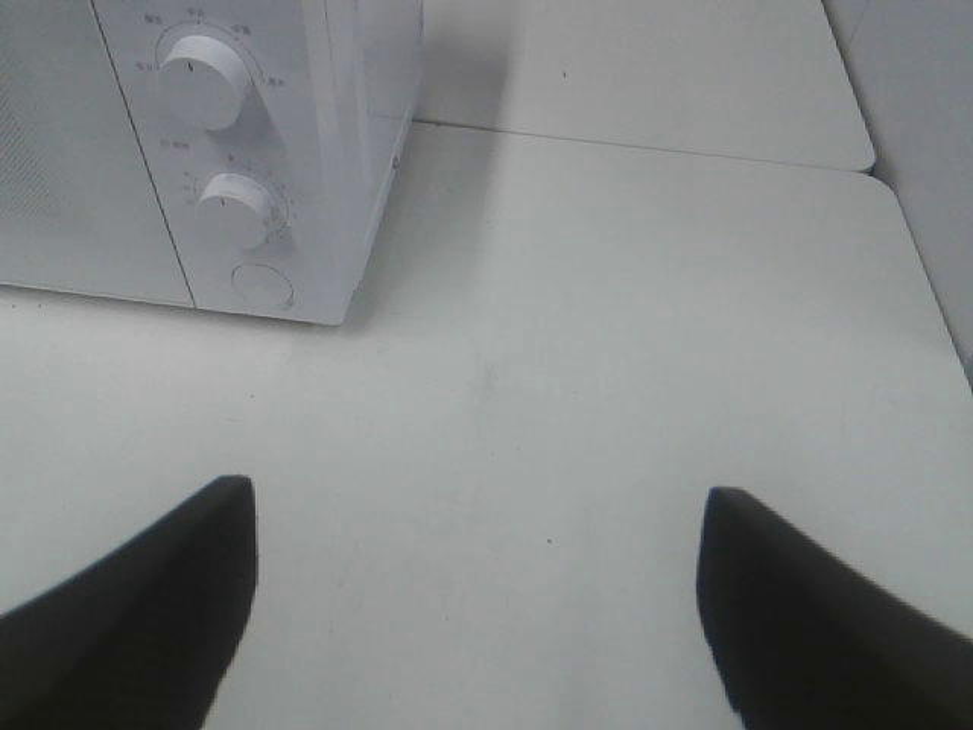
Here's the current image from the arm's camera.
**Quick check: the round button at (x=262, y=285) wider than 2 cm? Reply YES or NO.**
YES

**Distance from camera: which is greater, the white knob at (x=204, y=76) or the round button at (x=262, y=285)? Use a full sentence.**
Comparing the round button at (x=262, y=285) and the white knob at (x=204, y=76), the more distant object is the round button.

